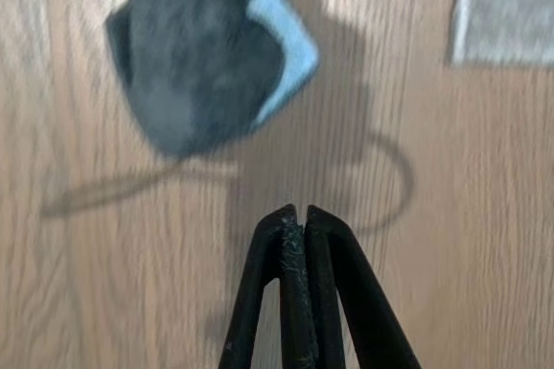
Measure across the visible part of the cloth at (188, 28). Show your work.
Real size ~ 12.6 cm
Endpoints: (110, 48), (290, 4)
Size in pixels = sqrt((290 - 110)**2 + (48 - 4)**2) = 185 px
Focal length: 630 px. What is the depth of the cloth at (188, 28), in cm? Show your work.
Depth = focal length * real size / size in pixels = 630 * 12.6 / 185 = 42.9 cm
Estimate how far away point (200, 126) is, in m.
0.44
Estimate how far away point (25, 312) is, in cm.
52.1
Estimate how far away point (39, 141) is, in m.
0.47
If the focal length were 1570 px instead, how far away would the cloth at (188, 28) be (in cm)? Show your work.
Depth = focal length * real size / size in pixels = 1570 * 12.6 / 185 = 106.9 cm
